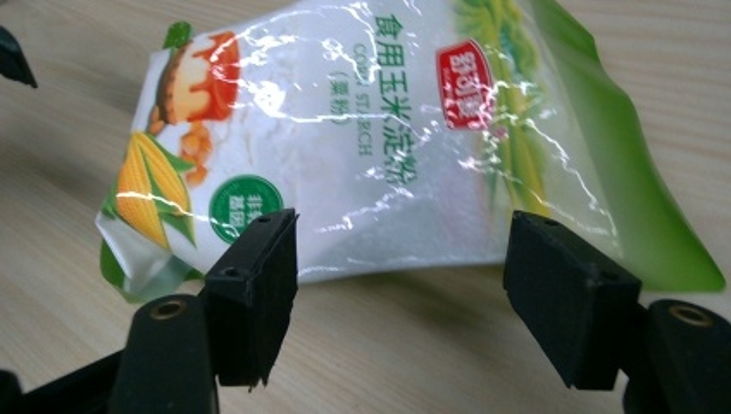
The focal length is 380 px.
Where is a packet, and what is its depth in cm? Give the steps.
Position in the image: (409, 118)
Edges: (128, 151), (642, 142)
Apparent size = √((642 − 128)² + (151 − 142)²) = 514 px
True size ≈ 18.7 cm
Depth = focal length × true size / apparent size = 380 × 18.7 / 514 = 13.8 cm
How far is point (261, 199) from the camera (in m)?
0.129
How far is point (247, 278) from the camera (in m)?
0.066
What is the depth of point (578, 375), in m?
0.070
